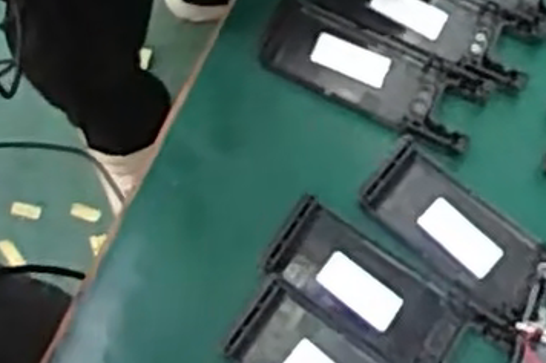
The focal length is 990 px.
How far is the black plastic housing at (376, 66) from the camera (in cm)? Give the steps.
Edge pixels: (261, 41), (467, 140)
Actual size ~ 10.5 cm
Size in pixels = sqrt((467 - 261)**2 + (140 - 41)**2) = 229 px
Distance from the camera = focal length * actual size / size in pixels = 990 * 10.5 / 229 = 45.4 cm
